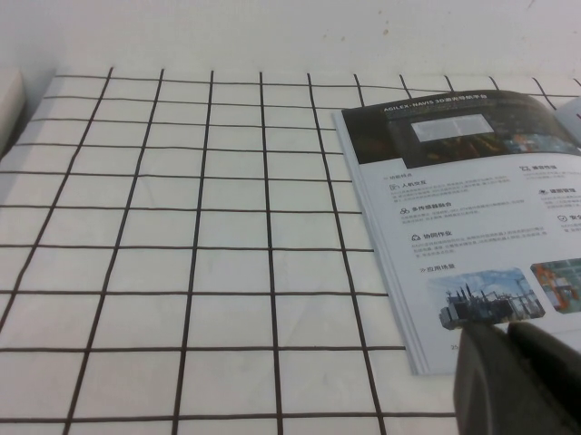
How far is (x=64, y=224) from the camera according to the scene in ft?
1.26

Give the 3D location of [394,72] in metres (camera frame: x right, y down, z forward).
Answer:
(0.117, -0.166, 0.601)

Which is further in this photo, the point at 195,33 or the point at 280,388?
the point at 195,33

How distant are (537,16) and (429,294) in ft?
1.28

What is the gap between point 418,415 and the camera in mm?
289

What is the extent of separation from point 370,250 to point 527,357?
0.948ft

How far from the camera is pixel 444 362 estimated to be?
31.2 cm

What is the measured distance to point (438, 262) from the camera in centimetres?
36.7

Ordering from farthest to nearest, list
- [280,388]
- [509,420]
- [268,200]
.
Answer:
[268,200]
[280,388]
[509,420]

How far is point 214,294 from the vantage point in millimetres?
343

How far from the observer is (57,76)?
1.792 ft

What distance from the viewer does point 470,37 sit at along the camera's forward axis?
58.6cm

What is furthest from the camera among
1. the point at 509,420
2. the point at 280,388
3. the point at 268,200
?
the point at 268,200

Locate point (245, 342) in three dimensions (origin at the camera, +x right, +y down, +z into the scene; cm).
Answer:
(-2.4, 6.9, 31.8)

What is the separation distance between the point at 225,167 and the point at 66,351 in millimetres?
200

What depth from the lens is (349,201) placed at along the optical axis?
422 mm

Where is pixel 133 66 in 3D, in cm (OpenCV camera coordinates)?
(-15.8, -16.2, 56.7)

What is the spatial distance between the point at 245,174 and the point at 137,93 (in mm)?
165

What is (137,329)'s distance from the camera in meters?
0.32

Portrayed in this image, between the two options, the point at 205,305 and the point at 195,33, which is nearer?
the point at 205,305

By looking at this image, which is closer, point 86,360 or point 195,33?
point 86,360

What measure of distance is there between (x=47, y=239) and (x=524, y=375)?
13.69 inches

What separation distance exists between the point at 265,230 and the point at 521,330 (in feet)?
0.97
